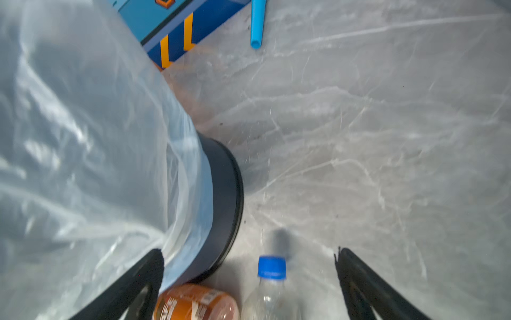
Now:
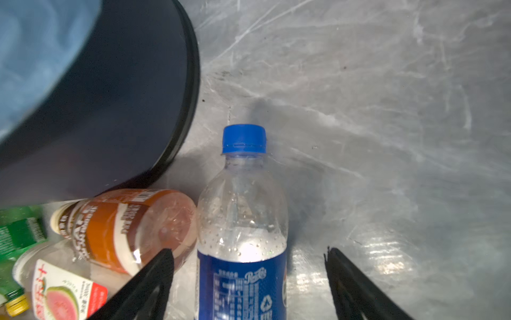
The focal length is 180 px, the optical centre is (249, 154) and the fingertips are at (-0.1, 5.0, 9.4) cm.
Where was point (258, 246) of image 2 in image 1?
out of view
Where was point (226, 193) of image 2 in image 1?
[260, 306]
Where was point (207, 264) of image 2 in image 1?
out of view
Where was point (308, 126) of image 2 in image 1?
[315, 254]
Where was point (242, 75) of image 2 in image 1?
[271, 209]
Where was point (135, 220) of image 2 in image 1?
[204, 319]
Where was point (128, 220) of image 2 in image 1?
[200, 317]
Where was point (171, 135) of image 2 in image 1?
[223, 247]
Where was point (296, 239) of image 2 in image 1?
out of view
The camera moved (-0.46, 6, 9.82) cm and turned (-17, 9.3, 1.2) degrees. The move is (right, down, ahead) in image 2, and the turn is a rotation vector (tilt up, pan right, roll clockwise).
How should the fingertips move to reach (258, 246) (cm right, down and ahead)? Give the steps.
In image 1: out of view, so can't triangulate
Depth ~ 9.7 cm
Right of the camera ~ 0.5 cm
Down from the camera ~ 4.6 cm
From the fingertips = (right, down, depth) - fingertips = (0.5, 4.6, 9.7) - (-0.1, 5.0, 9.4) = (0.6, -0.4, 0.3) cm
Between the fingers? yes
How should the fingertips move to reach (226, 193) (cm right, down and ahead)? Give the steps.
In image 1: (260, 306)
Lens distortion: small, but non-square pixels can throw off triangulation
Depth ~ 11.0 cm
Right of the camera ~ -1.4 cm
Down from the camera ~ 2.2 cm
From the fingertips = (right, down, depth) - fingertips = (-1.4, 2.2, 11.0) - (-0.1, 5.0, 9.4) = (-1.3, -2.8, 1.6) cm
Between the fingers? no
